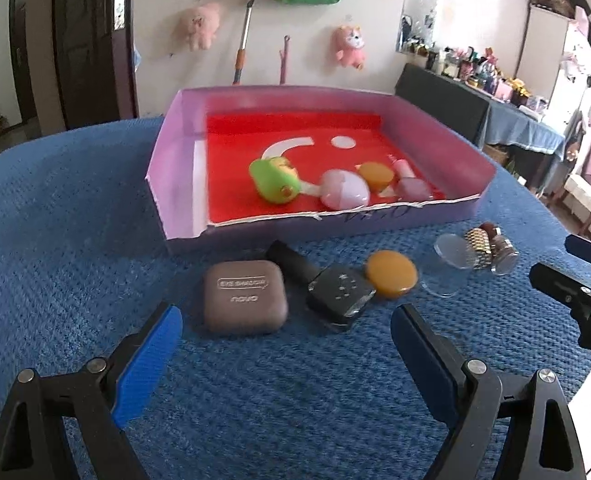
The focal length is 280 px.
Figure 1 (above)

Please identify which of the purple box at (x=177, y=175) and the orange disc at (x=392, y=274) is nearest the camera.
the orange disc
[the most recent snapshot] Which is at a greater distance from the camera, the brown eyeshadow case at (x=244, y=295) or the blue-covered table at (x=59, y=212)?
the blue-covered table
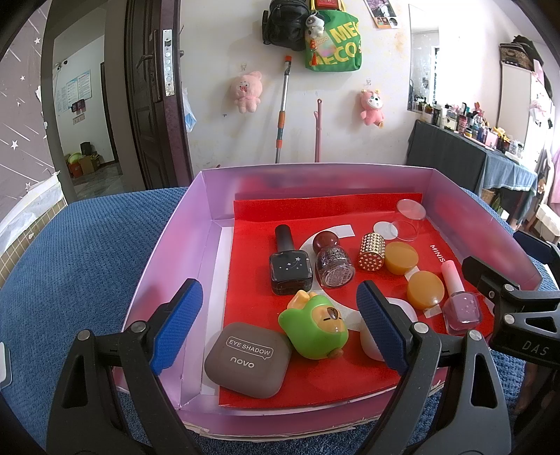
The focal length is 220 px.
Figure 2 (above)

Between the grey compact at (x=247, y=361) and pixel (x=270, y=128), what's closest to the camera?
the grey compact at (x=247, y=361)
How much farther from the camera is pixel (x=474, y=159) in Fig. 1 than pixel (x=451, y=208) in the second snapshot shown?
2.1 in
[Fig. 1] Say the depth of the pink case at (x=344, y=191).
9.6 in
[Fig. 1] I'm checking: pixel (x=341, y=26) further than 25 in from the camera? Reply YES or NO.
YES
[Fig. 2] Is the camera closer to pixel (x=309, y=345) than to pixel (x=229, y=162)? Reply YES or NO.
YES
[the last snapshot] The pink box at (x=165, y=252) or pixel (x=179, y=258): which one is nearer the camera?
the pink box at (x=165, y=252)
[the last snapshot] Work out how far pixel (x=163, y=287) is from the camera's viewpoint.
4.9 in
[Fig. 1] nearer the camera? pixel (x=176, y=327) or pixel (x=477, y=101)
pixel (x=176, y=327)
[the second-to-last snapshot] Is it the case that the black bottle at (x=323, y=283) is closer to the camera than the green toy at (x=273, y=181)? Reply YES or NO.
YES
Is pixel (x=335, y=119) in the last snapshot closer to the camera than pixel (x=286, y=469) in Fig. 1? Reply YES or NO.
NO
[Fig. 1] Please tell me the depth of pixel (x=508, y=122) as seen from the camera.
41.0 in
